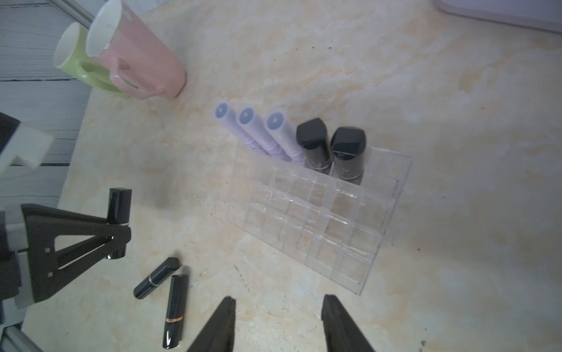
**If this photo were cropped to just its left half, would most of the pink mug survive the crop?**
Yes

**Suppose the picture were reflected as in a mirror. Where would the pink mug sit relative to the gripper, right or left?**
Right

